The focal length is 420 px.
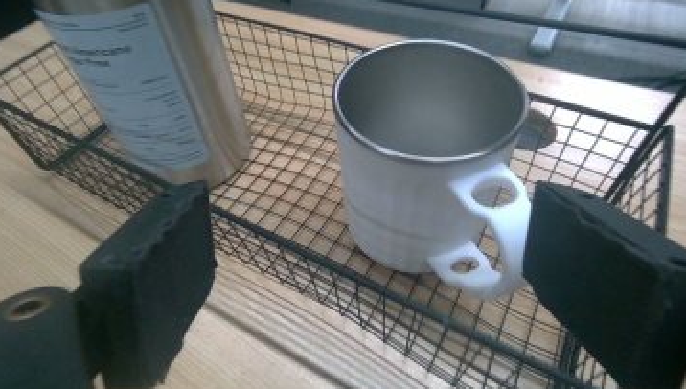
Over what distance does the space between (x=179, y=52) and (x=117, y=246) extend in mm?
179

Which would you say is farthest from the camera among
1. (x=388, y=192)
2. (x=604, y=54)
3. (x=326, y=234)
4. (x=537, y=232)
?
(x=604, y=54)

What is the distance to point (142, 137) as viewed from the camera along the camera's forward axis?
244 mm

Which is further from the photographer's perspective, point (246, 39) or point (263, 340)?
point (246, 39)

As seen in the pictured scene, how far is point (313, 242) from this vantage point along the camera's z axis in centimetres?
26.1

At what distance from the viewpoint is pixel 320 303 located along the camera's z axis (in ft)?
0.775

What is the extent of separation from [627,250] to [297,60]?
1.180 ft

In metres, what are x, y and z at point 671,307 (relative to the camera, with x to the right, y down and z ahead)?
(0.049, 0.017, 0.064)

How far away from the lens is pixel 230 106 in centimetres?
27.1

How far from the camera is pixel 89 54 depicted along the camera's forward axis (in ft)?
0.660

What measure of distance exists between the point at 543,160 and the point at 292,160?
7.08 inches

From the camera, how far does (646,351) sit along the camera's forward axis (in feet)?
0.220

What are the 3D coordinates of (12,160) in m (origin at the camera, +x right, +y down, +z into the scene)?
(-0.269, -0.028, 0.329)

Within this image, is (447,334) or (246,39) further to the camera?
(246,39)

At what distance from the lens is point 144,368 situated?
0.215 ft

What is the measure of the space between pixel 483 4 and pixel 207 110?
5.473ft

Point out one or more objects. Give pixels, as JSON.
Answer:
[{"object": "wire basket", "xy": [512, 20]}]

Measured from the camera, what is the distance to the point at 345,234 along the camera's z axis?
0.263 meters
